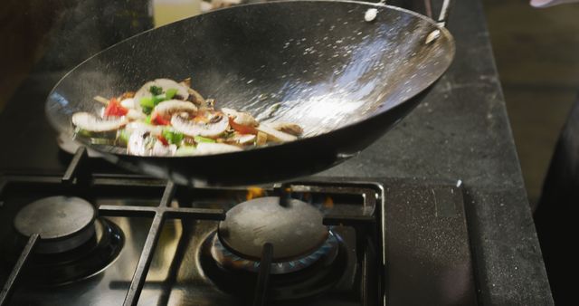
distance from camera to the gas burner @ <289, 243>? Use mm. Close to 776 millimeters.
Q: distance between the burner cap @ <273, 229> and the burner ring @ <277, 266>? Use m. approx 0.032 meters
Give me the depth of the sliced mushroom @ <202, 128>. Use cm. I'd say 77.4 centimeters.
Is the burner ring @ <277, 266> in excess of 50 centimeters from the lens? yes
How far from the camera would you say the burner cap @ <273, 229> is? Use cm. I'd say 78.7 centimeters.
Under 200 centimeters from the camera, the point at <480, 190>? yes
